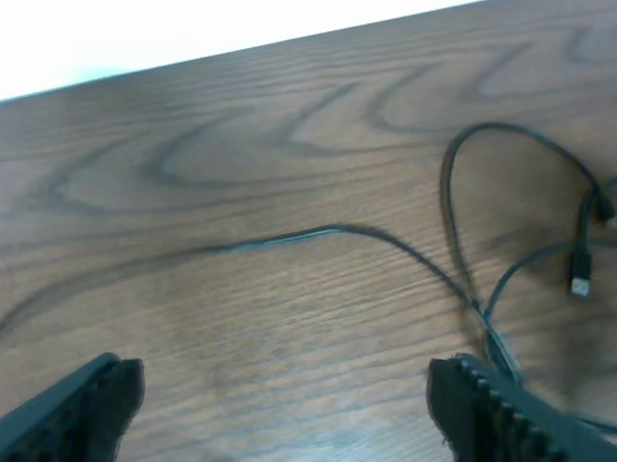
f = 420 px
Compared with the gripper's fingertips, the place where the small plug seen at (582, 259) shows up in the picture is higher.
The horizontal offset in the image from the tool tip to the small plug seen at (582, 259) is 10 in to the right.
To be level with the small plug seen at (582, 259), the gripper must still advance 10 in.
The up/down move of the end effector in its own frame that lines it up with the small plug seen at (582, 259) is 4 in down.
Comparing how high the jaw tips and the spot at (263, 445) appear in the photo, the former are higher.
